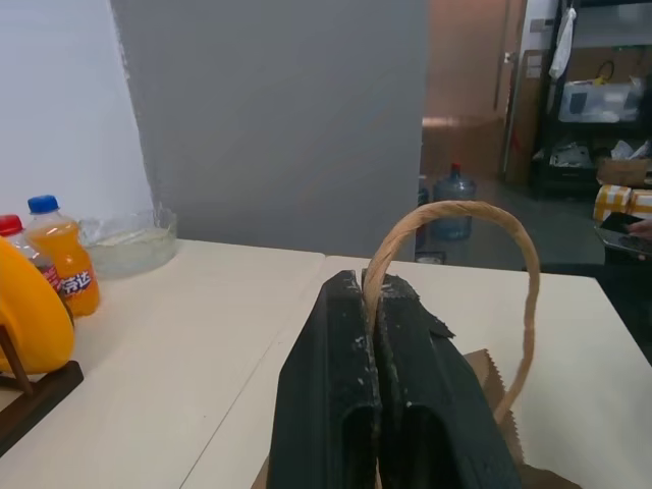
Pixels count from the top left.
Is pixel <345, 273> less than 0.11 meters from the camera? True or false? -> True.
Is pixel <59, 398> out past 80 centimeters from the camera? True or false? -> False.
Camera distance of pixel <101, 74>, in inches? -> Estimated at 26.4 inches.
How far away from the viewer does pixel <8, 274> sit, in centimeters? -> Around 30.2 centimeters.
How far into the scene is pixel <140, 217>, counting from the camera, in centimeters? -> 72.1 centimeters.
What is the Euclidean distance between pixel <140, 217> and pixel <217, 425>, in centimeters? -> Approximately 49.3 centimeters.
